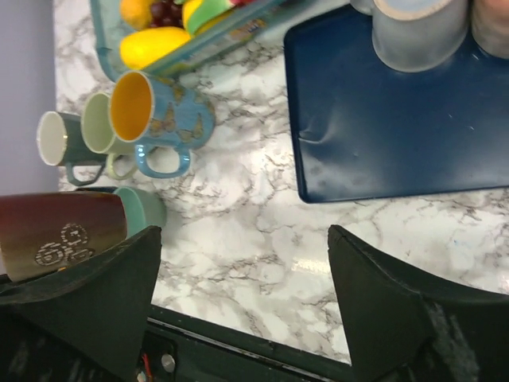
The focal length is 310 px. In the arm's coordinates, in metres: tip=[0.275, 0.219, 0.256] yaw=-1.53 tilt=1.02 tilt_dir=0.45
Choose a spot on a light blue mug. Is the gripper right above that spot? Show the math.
Light blue mug: at (154, 113)
Where the gripper would land: (364, 214)
Offset right in the image ≈ -0.198 m
Offset up in the image ≈ 0.115 m
Image right, in the arm's axes = (cos(yaw), sin(yaw)) = (cos(-1.53), sin(-1.53)) = (0.041, -0.999)
Image up, in the arm's axes = (-sin(yaw), cos(yaw)) = (0.999, 0.041)
Move = offset right × image right + offset up × image up = -0.198 × (0.041, -0.999) + 0.115 × (0.999, 0.041) = (0.107, 0.203) m
New position = tip + move = (0.275, 0.219) + (0.107, 0.203) = (0.382, 0.422) m
Distance to move = √(0.107² + 0.203²) = 0.229 m
Lined up (within 0.02 m)? 0.229 ≥ 0.02, so no
